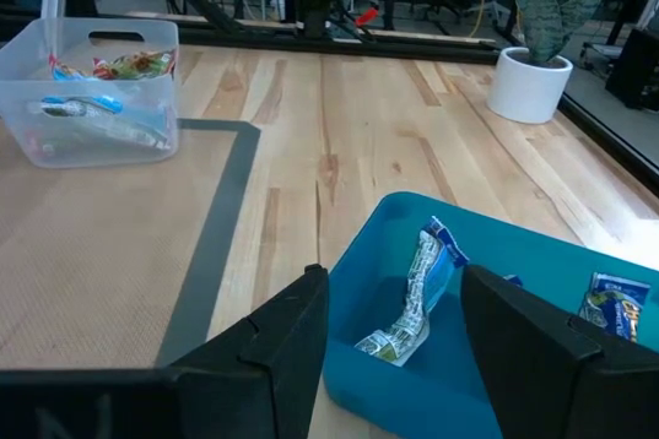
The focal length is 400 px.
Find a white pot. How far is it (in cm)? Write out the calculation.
Location: (528, 87)
Opposite edges: (493, 77), (561, 94)
Size in the image = √((561 - 493)² + (94 - 77)²) = 70 px
True size ≈ 9.1 cm
Distance from the camera = focal length × true size / size in the image = 400 × 9.1 / 70 = 52.0 cm
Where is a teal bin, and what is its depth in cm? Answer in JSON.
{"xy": [421, 399], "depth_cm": 17.5}
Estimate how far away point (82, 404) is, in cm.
3.5
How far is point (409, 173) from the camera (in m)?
0.411
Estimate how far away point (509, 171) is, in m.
0.436
